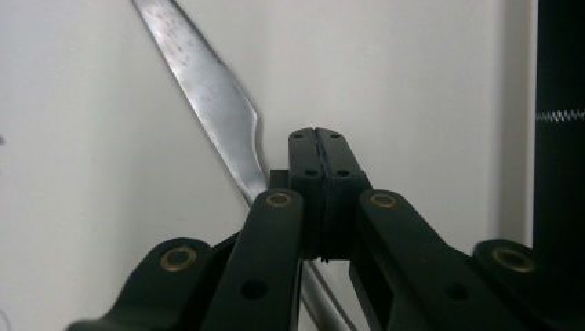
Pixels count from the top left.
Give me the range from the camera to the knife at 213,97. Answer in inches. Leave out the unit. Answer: 4.8
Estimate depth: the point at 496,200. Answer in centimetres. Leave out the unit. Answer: 12.4
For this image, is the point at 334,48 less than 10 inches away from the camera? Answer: yes
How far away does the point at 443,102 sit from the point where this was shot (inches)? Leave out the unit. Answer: 4.9
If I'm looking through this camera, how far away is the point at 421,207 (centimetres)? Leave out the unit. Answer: 12.4
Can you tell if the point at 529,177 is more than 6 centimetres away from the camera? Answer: yes
